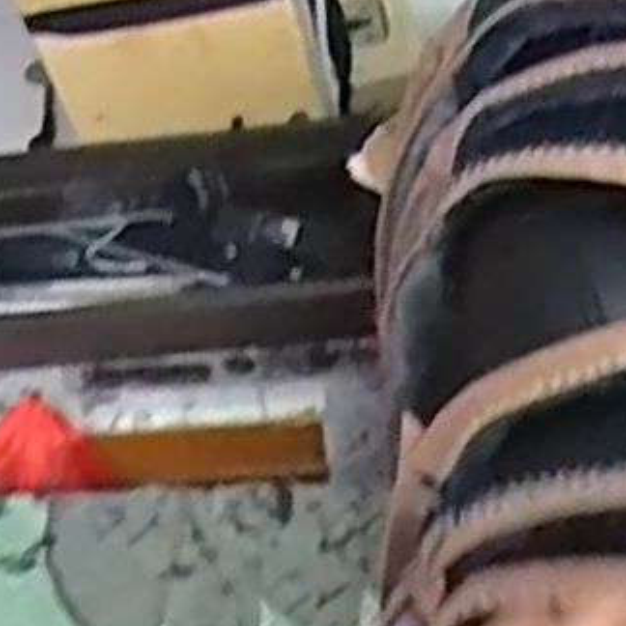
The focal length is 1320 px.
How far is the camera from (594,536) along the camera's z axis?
433 mm

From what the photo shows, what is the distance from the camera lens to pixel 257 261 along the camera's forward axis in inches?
27.51

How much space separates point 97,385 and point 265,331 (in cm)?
9.0

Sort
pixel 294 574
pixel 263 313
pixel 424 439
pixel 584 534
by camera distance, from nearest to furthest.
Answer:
pixel 584 534 < pixel 424 439 < pixel 294 574 < pixel 263 313

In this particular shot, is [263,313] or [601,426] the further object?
[263,313]

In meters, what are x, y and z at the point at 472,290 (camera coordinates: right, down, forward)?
(0.062, -0.009, 0.530)

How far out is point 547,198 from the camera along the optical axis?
1.684 ft

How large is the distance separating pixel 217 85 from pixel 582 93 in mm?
207

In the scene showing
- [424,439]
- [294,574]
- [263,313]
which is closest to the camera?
[424,439]

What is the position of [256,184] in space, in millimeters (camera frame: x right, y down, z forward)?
(-31, -70, 720)

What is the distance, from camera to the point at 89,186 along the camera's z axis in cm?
71.9

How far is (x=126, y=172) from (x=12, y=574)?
9.28 inches

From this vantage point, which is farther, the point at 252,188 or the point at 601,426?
the point at 252,188

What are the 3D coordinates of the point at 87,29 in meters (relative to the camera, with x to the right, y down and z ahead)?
(-0.112, -0.142, 0.649)

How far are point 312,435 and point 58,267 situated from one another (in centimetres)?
17.4

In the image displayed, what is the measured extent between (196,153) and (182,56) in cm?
7.0

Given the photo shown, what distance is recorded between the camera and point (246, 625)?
1.892ft

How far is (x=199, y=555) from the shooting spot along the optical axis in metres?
0.597

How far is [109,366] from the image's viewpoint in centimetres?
67.2

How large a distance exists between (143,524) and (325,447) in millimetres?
98

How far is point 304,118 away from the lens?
0.710 m

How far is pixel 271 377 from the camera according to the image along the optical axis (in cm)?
66.5

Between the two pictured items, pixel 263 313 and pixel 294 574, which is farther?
pixel 263 313
